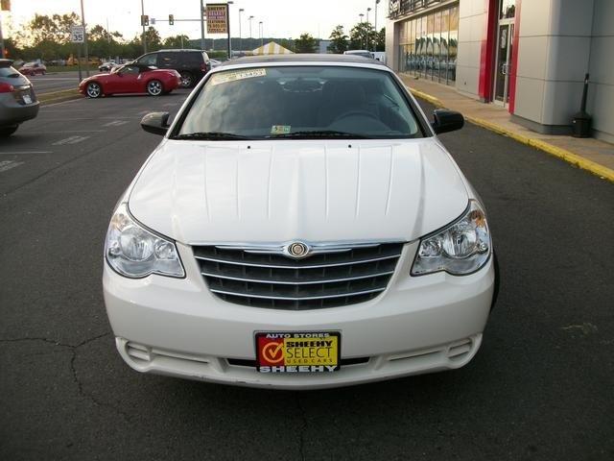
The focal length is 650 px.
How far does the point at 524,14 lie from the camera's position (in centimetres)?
1366

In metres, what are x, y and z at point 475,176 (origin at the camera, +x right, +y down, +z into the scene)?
(2.25, -0.72, 8.72)

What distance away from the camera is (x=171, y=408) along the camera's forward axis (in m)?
3.11

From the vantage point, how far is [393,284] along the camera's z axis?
9.04 ft

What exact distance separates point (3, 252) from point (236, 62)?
2.64 m

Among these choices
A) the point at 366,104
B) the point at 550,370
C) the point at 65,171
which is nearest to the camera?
the point at 550,370

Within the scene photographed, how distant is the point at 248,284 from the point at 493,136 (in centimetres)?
1102

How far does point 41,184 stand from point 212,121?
5176mm

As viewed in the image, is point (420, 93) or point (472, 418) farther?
point (420, 93)

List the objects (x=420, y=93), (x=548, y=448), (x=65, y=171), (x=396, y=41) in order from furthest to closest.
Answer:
(x=396, y=41) → (x=420, y=93) → (x=65, y=171) → (x=548, y=448)

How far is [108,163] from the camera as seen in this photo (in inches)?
399

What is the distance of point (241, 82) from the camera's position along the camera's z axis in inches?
178

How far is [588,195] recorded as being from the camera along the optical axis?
7.59m

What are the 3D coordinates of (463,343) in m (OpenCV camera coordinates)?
(0.70, 0.50, 2.91)

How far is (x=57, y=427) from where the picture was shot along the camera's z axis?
9.65 feet

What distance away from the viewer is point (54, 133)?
46.6 ft

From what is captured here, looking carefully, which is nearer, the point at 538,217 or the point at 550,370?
the point at 550,370

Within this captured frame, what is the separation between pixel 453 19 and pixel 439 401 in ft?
82.5

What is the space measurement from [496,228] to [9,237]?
179 inches

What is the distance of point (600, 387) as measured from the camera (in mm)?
3230

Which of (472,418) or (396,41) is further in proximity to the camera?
(396,41)

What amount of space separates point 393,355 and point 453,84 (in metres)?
25.0

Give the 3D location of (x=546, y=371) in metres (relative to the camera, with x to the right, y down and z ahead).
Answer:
(1.25, 0.73, 3.40)
